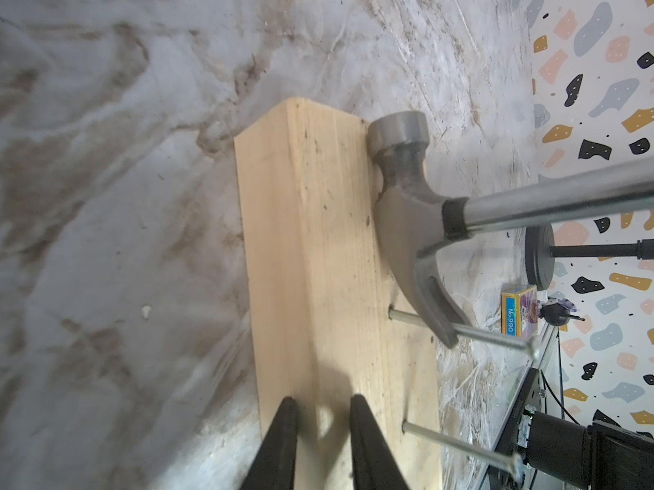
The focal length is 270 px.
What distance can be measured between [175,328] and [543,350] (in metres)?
0.595

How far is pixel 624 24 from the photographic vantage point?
0.434 meters

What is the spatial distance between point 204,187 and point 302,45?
0.281 feet

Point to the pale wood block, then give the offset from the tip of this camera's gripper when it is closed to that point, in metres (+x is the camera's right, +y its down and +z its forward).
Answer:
(317, 254), offset (-0.001, -0.051, -0.006)

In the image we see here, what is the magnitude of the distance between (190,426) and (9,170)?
8.9cm

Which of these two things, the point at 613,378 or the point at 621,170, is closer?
the point at 621,170

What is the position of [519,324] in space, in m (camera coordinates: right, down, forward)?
(0.224, 0.087, 0.323)

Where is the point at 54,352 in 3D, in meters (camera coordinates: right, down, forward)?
(-0.075, 0.027, 0.073)

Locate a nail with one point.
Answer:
[487,335]

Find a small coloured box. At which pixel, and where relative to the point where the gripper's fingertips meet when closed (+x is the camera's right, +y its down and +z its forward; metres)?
[518,309], offset (0.225, 0.017, 0.229)

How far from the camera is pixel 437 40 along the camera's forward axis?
235 millimetres

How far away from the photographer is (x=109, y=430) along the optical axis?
0.080 m

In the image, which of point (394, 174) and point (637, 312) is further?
point (637, 312)

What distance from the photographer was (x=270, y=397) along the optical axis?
104mm

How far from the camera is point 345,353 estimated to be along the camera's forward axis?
0.093 metres

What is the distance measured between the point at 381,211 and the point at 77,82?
0.101m

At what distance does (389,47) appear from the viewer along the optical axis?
0.613 feet

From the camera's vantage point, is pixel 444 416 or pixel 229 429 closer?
pixel 229 429

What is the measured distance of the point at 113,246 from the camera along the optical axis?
8.3 centimetres

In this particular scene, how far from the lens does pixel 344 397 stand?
0.091 meters
